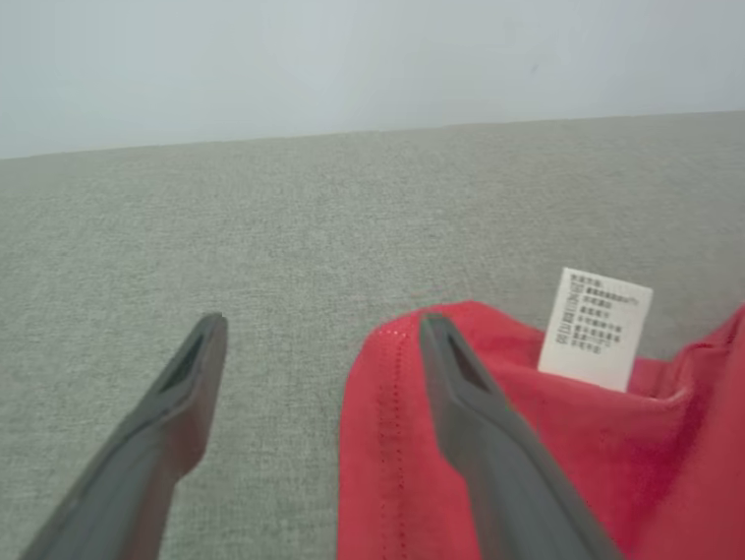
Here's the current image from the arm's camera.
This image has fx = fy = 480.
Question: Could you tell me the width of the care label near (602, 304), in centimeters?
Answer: 2.5

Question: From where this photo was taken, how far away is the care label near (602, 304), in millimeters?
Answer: 135

